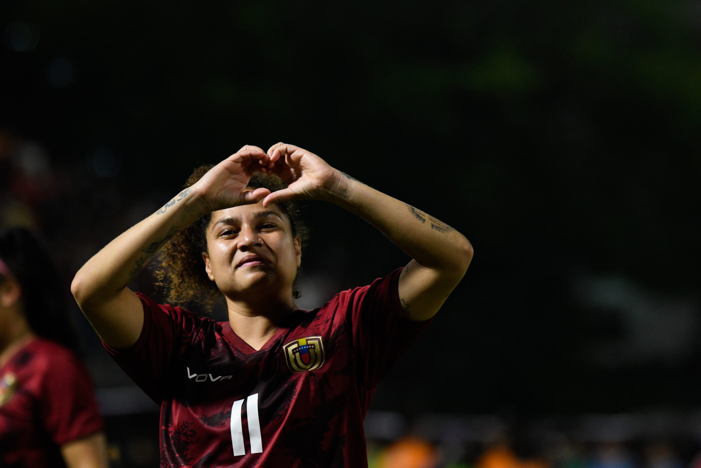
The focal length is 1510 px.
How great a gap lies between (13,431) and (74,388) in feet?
1.00

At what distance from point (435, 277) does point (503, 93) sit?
73.0 feet

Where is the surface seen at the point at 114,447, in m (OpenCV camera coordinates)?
(-1.41, 1.27, 8.97)

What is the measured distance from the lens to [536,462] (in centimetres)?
1767

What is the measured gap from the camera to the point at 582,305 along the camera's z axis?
2878 cm

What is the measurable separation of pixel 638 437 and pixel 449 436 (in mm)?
4220

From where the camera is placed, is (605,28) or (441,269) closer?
(441,269)

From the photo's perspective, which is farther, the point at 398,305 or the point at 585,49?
the point at 585,49

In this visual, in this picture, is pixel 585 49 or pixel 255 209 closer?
pixel 255 209

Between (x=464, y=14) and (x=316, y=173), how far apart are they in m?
22.5

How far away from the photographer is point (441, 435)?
1931 cm

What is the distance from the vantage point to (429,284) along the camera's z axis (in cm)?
461

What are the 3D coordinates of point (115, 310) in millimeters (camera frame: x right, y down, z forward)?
(-706, 230, 4527)

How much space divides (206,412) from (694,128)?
2623 cm

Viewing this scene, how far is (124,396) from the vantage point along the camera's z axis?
46.3 ft

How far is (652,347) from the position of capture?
3278 cm

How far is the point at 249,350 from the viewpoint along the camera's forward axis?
4.83m

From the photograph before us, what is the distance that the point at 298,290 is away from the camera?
5941 millimetres

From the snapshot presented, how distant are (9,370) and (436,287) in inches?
94.5

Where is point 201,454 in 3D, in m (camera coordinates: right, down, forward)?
(-0.45, 0.67, 4.56)

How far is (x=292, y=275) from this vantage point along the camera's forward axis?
507 centimetres
